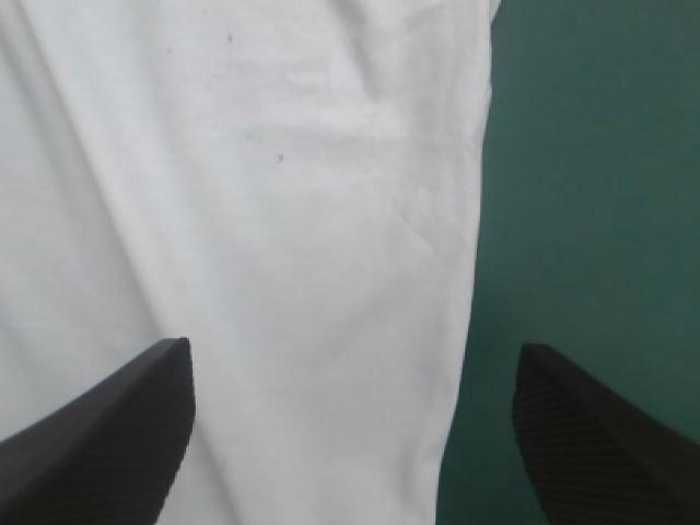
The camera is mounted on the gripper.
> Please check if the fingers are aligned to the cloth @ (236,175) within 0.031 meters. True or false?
false
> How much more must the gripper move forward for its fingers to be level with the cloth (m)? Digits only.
0.113
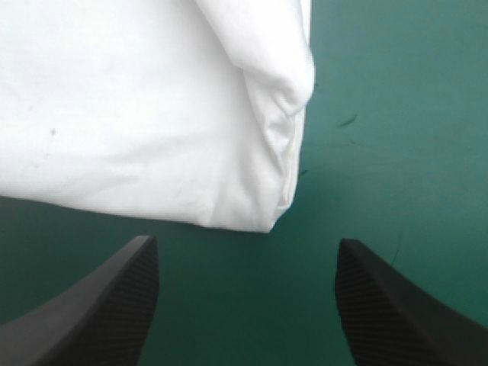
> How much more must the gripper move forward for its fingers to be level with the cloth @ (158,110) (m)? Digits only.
0.069
